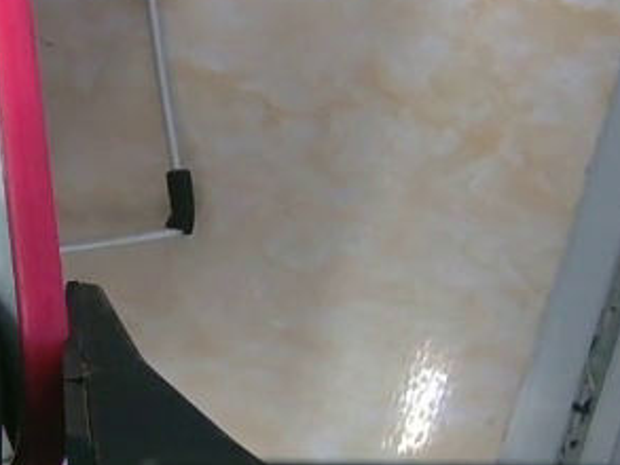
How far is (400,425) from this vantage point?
1.243 feet

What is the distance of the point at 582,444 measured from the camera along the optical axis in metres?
0.395

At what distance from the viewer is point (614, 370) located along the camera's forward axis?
1.310 ft

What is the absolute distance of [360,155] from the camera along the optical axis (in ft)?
1.275

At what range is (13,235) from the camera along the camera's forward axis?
11.4 centimetres

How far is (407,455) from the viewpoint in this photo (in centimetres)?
37.8

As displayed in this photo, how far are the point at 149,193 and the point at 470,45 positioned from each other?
0.472 feet

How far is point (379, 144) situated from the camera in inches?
15.32

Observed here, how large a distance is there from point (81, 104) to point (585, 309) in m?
0.219

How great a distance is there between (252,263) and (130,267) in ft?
0.170

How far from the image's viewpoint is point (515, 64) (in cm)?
39.2

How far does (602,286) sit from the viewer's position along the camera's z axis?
39.4 cm

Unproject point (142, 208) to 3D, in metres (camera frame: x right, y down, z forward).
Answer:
(-0.071, -0.010, 0.387)

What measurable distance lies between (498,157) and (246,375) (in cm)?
13.2

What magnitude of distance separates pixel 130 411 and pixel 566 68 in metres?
0.333

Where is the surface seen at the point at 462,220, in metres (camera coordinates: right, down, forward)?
(0.057, -0.005, 0.386)

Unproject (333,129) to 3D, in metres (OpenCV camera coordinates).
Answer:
(0.008, -0.043, 0.390)

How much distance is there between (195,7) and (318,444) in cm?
19.0
